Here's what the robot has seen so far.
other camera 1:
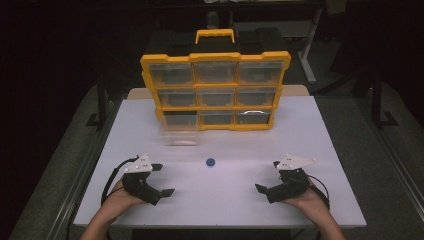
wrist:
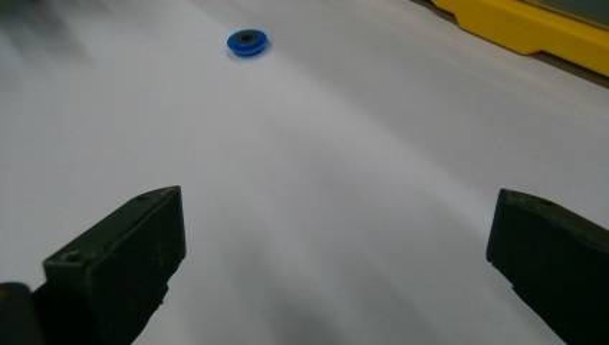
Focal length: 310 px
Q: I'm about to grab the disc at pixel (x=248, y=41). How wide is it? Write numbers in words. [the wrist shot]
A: one inch
